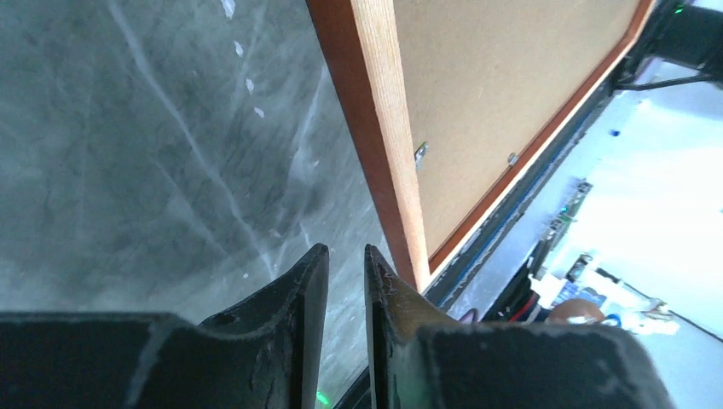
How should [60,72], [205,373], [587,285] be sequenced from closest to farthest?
[205,373]
[60,72]
[587,285]

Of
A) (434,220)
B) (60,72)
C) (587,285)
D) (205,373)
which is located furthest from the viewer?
(587,285)

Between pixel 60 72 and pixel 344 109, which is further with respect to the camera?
pixel 344 109

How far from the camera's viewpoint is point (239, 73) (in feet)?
0.318

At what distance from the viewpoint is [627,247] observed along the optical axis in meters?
1.941

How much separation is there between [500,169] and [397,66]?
19.8 centimetres

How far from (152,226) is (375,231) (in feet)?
0.407

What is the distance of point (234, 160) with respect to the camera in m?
0.111

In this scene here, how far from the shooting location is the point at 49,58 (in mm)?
68

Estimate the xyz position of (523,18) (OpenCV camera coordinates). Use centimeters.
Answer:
(8.3, -9.6, 18.5)

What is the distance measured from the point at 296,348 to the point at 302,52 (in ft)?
0.267

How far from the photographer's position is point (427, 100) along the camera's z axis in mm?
160

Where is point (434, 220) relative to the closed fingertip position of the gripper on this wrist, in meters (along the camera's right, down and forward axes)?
(0.054, -0.009, 0.092)

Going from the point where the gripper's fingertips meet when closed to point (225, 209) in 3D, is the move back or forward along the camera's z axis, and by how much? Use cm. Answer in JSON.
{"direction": "back", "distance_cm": 3.1}

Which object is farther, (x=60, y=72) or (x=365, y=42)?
(x=365, y=42)

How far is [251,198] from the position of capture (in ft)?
0.407

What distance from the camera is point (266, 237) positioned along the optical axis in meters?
0.141

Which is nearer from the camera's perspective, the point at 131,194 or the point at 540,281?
the point at 131,194

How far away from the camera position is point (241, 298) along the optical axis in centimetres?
15.0

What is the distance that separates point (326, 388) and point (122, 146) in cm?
26.5

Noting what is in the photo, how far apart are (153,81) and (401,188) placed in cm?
10.6

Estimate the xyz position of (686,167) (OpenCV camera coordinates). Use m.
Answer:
(1.121, -0.136, 1.250)

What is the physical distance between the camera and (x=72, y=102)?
0.074 metres

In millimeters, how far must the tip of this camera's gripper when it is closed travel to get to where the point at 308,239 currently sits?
22

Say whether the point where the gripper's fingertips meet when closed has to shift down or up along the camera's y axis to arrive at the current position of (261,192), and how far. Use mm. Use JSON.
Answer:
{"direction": "up", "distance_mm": 23}

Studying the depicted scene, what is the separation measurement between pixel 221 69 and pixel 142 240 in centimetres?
5.2

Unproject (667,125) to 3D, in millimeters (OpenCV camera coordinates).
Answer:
(960, -255, 1139)
